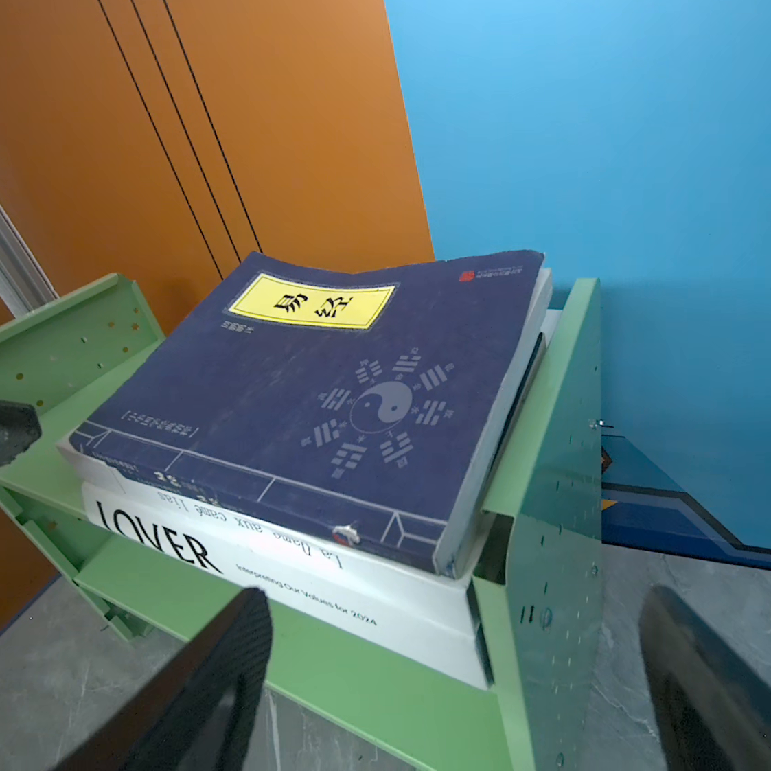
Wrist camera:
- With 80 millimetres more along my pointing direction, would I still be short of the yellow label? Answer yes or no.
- yes
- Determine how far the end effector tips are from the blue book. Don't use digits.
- one hundred sixteen millimetres
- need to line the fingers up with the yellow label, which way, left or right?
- left
